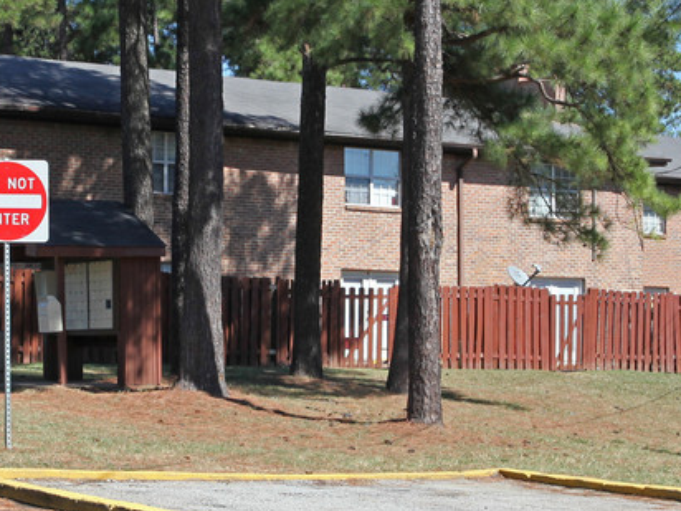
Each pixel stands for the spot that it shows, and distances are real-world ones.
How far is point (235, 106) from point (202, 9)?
15.5m

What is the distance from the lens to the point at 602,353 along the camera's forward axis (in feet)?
113

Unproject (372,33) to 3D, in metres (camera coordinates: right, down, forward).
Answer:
(0.42, -2.96, 21.23)

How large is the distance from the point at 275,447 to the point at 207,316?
4734mm

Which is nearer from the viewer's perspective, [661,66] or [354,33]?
[354,33]

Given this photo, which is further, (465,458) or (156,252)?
(156,252)

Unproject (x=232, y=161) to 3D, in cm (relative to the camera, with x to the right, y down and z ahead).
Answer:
(-241, -210, 3513)

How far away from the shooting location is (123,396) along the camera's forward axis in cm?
2016

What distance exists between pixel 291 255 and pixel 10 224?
71.9ft

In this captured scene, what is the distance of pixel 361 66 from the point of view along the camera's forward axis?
25.6m

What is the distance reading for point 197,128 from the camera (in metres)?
21.3

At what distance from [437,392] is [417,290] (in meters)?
1.32

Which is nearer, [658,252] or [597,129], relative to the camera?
[597,129]

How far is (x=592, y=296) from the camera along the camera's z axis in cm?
3445

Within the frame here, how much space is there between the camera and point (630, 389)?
30577mm

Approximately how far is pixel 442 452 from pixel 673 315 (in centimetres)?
1998

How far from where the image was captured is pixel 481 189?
127 feet

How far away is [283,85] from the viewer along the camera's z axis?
42.0 metres

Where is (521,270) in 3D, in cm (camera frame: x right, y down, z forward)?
(441, 35, 3935)

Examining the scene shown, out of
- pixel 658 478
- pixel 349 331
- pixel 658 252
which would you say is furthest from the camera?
pixel 658 252

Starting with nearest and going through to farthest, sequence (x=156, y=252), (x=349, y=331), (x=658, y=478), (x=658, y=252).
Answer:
(x=658, y=478) → (x=156, y=252) → (x=349, y=331) → (x=658, y=252)

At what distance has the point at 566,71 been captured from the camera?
21.9 metres

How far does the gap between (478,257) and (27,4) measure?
17691 millimetres
